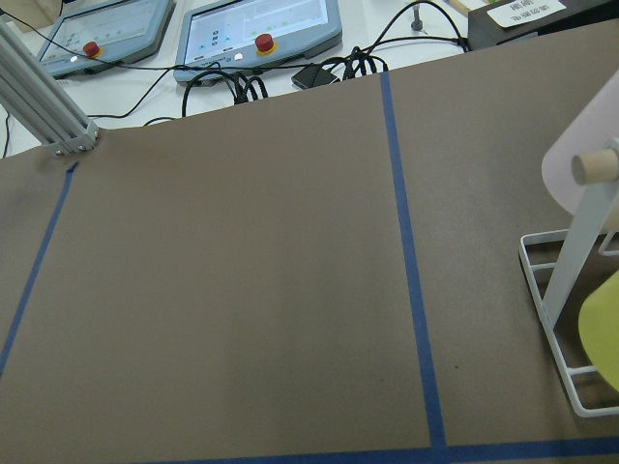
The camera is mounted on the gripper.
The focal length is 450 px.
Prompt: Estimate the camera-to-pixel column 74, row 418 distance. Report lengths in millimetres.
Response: About 377 mm.

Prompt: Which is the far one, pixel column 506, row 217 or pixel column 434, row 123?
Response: Pixel column 434, row 123.

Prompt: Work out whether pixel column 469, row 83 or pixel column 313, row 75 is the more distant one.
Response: Pixel column 313, row 75.

